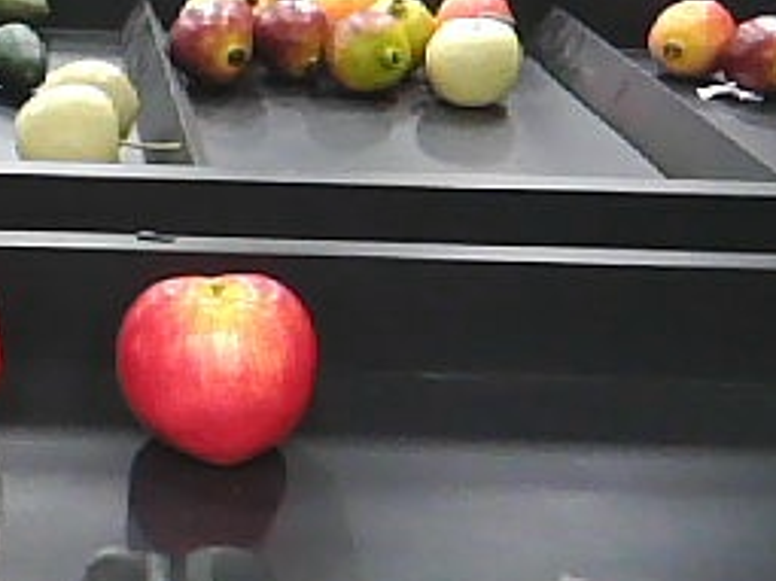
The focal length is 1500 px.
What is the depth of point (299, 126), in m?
1.270
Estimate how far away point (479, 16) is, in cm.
144.2
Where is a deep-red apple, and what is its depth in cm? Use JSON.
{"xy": [217, 348], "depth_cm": 70.4}
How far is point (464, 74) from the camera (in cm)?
132.3
